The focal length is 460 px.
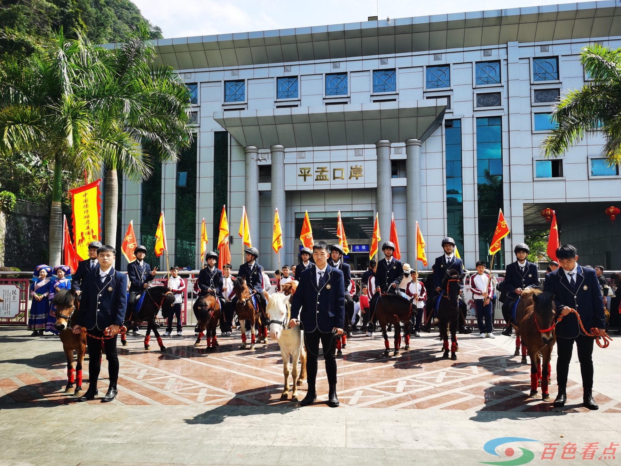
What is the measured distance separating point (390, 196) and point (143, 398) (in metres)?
21.7

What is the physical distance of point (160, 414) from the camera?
18.7 feet

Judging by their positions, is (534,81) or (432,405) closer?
(432,405)

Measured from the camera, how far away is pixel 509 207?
26504mm

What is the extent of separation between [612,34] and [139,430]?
32.4 meters

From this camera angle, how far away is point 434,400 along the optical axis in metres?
6.38

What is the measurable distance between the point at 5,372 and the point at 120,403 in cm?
333

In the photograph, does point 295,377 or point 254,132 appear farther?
point 254,132

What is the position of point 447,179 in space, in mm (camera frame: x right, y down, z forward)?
(8112, -3153, 27153)

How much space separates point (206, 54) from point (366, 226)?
1496 centimetres

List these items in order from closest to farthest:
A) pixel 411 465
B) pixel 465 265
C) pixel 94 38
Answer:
pixel 411 465 → pixel 465 265 → pixel 94 38

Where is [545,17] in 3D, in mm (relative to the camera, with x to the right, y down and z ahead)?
(13533, -12411, 26413)

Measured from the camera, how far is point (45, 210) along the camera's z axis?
97.7ft

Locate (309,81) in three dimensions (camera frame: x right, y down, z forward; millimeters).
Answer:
(-35, -9492, 28615)

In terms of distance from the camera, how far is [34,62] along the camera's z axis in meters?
14.8

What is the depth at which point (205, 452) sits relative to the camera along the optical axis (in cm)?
446

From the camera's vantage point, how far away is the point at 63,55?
14.3 meters

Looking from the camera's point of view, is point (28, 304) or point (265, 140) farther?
point (265, 140)

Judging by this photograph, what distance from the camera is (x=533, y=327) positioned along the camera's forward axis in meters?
6.79

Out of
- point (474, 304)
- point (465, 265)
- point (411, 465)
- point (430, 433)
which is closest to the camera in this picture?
point (411, 465)

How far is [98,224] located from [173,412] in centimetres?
622

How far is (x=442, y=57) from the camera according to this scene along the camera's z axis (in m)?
27.6

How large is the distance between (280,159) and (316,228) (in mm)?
4827
